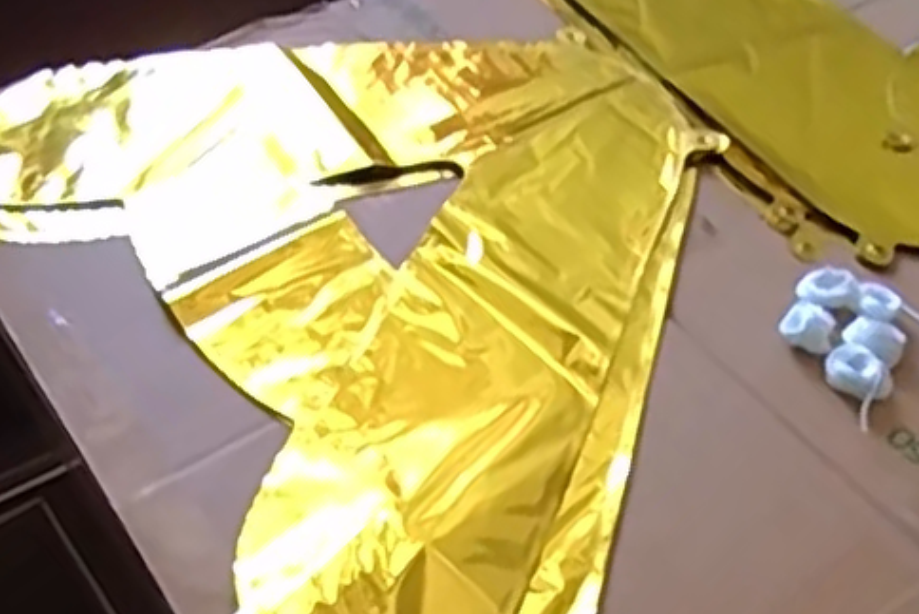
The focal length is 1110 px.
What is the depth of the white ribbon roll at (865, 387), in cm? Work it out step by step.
Edge pixels: (824, 358), (869, 419)
True size ~ 3.1 cm
Apparent size = sqrt((869 - 824)**2 + (419 - 358)**2) = 76 px
Depth = focal length * true size / apparent size = 1110 * 3.1 / 76 = 45.3 cm
